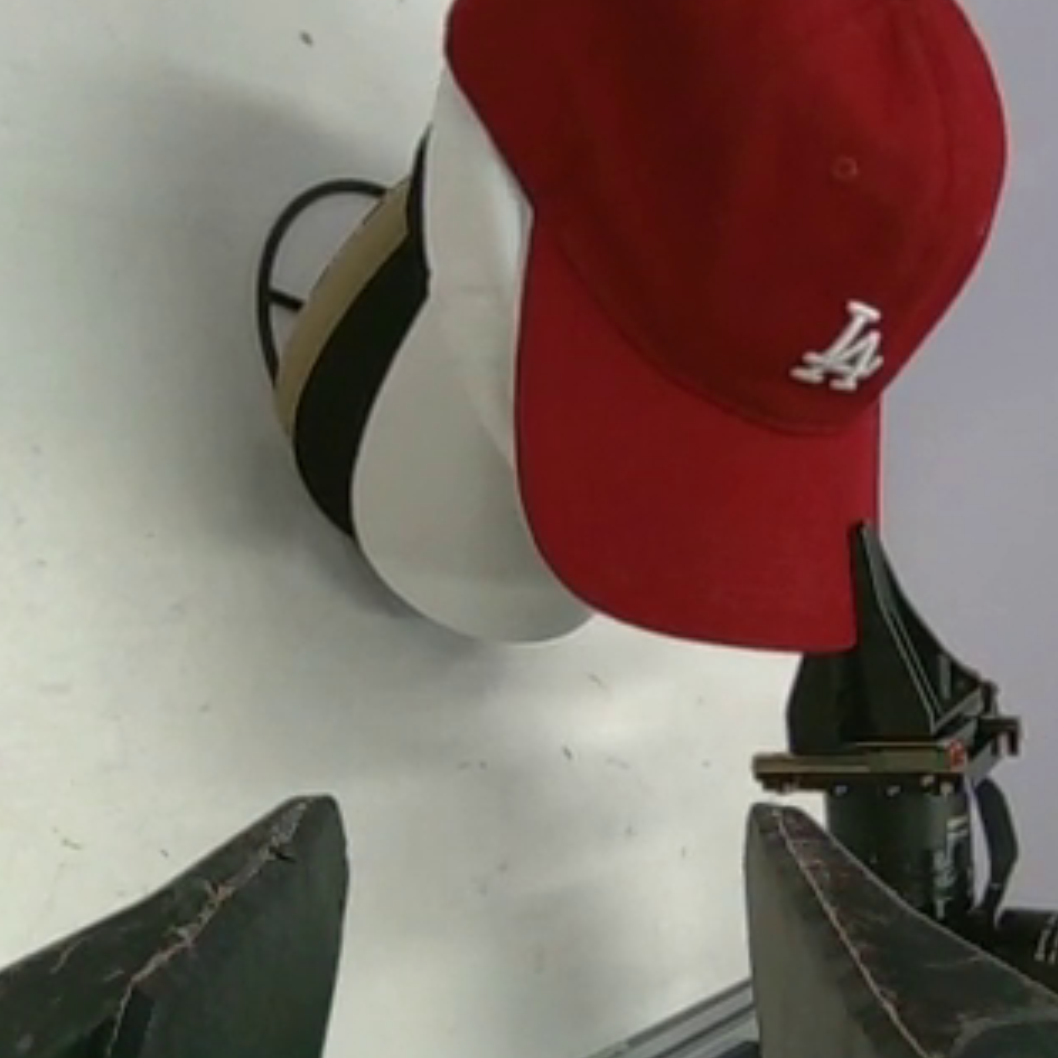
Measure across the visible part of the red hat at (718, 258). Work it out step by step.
Actual size ~ 14.4 cm
Edge pixels: (525, 258), (975, 258)
Size in pixels = 975 - 525 = 450 px
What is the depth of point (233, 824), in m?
0.507
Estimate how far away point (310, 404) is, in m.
0.506
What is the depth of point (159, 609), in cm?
48.9
